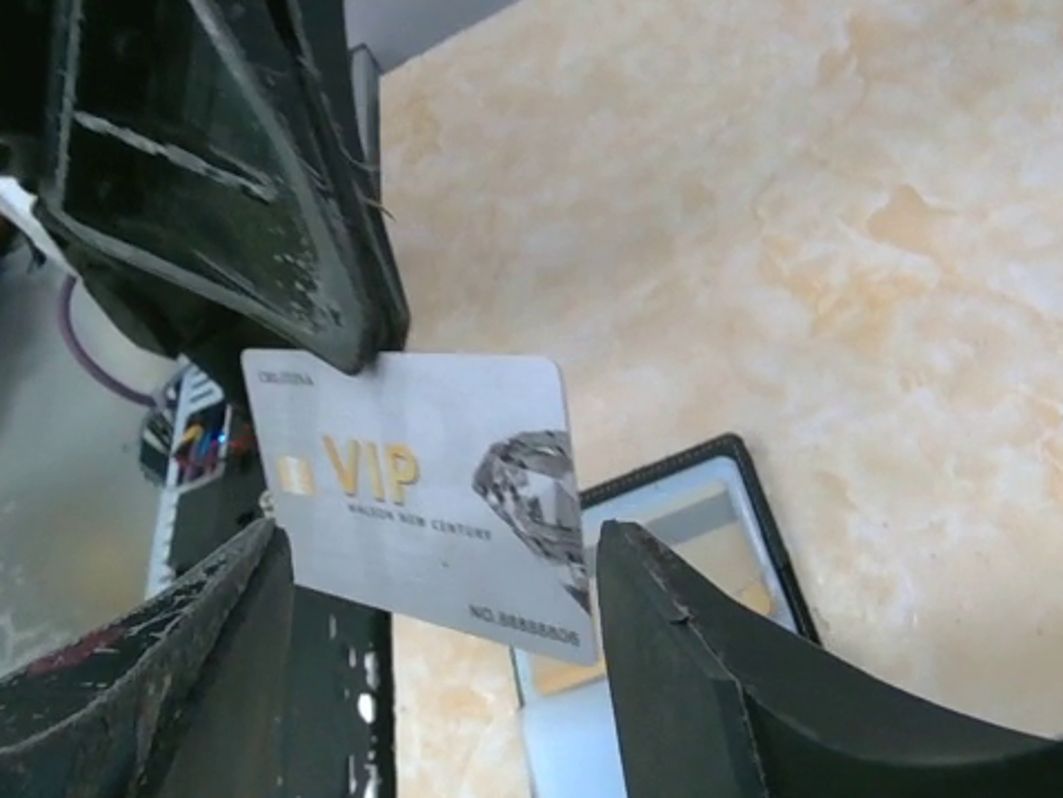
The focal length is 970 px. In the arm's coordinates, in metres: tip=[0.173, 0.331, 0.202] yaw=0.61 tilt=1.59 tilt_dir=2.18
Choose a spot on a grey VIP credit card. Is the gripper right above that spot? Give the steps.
Grey VIP credit card: pixel (432, 490)
Going straight down, the gripper lands at: (511, 607)
Error right in the image ~ -0.009 m
Error up in the image ~ 0.020 m
Image right, in the arm's axes = (cos(yaw), sin(yaw)) = (cos(0.61), sin(0.61)) = (0.820, 0.573)
Image up, in the arm's axes = (-sin(yaw), cos(yaw)) = (-0.573, 0.820)
Move = error right * image right + error up * image up = -0.009 * (0.820, 0.573) + 0.020 * (-0.573, 0.820) = (-0.019, 0.011) m
Goal = tip + move = (0.173, 0.331) + (-0.019, 0.011) = (0.154, 0.342) m
Length of the move = sqrt((-0.019)**2 + 0.011**2) = 0.022 m
Lined up (within 0.02 m)? 0.022 >= 0.02, so no
